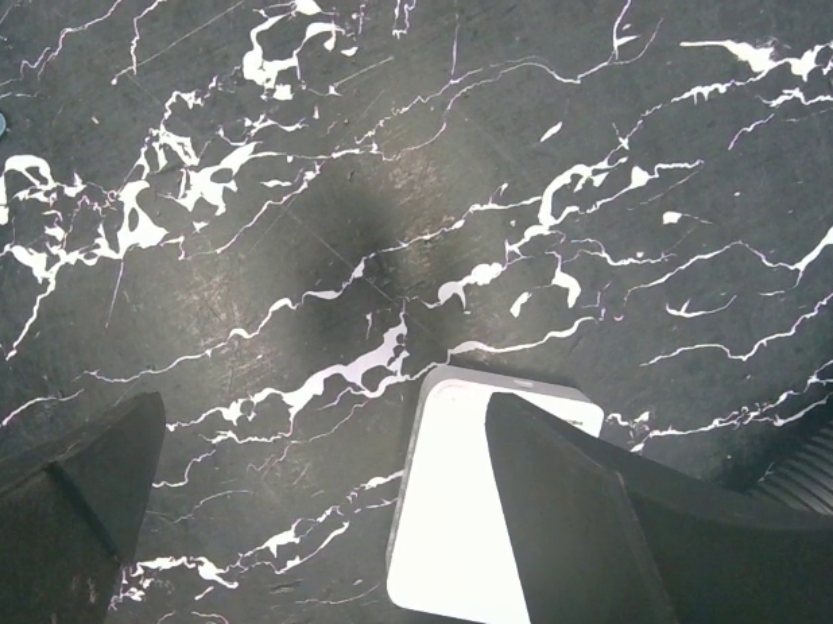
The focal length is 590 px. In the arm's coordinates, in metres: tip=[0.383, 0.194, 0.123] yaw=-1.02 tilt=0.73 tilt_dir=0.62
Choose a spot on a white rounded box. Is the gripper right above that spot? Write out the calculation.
White rounded box: pixel (460, 524)
Spot straight below the gripper: (338, 337)
Offset right in the picture ≈ 0.051 m
Offset up in the picture ≈ -0.074 m
Picture right, in the arm's axes = (cos(yaw), sin(yaw)) = (cos(-1.02), sin(-1.02)) = (0.523, -0.852)
Picture up, in the arm's axes = (-sin(yaw), cos(yaw)) = (0.852, 0.523)
Move = offset right × picture right + offset up × picture up = 0.051 × (0.523, -0.852) + (-0.074) × (0.852, 0.523) = (-0.036, -0.082) m
Target = tip + move = (0.383, 0.194) + (-0.036, -0.082) = (0.347, 0.112) m
Distance to move = √((-0.036)² + (-0.082)²) = 0.090 m
Lined up (within 0.02 m)? 0.090 ≥ 0.02, so no
